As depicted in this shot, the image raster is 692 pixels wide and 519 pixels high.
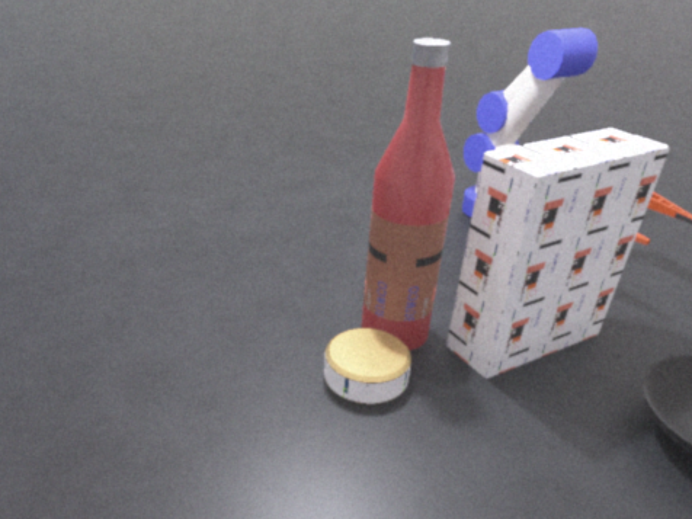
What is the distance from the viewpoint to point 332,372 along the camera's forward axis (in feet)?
1.807

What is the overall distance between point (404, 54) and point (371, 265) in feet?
5.401

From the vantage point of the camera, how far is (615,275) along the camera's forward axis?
2.074 feet

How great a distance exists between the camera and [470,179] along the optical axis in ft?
3.558

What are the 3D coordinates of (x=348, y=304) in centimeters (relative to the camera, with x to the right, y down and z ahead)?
(0.3, 5.6, 70.3)

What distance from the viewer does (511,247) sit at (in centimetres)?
53.0

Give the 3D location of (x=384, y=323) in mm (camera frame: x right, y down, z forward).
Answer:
(41, 69, 613)

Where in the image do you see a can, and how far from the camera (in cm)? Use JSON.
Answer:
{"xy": [367, 365], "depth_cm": 54.8}

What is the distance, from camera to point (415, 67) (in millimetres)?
518

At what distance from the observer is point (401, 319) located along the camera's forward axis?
23.87 inches

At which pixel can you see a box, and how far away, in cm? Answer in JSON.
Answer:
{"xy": [548, 244], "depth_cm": 54.2}

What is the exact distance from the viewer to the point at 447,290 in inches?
29.33

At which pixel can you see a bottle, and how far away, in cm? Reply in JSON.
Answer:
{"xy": [410, 208], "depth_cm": 54.7}

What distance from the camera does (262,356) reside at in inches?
23.82
